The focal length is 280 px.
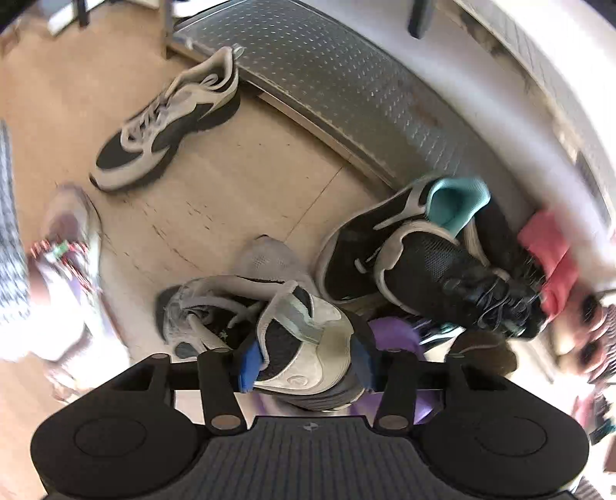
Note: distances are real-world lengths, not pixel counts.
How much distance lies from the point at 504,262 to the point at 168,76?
1.967ft

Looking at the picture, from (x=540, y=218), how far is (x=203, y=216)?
63.1cm

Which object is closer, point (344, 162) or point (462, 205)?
point (462, 205)

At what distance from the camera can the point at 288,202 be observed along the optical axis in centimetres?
38.5

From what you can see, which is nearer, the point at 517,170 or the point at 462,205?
the point at 462,205

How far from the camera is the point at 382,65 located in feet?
1.42

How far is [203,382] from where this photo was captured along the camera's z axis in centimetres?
7.0

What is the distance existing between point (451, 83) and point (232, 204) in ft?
1.61

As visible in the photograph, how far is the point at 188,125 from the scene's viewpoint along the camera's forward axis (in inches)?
12.30

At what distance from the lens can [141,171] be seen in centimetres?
29.9

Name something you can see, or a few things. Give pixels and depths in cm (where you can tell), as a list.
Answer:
- purple shoe (393, 335)
- light grey sneaker (266, 262): 34.2 cm

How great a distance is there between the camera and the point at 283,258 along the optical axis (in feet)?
1.14

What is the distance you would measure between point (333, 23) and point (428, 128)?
0.29 m

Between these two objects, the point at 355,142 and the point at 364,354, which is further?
the point at 355,142

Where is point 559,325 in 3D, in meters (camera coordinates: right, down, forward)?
(0.534, 0.134, 0.448)

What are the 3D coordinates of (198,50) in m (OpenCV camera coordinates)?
(-0.184, -0.338, 0.336)

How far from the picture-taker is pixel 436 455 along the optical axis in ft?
0.14

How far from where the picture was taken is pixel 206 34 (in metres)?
0.35
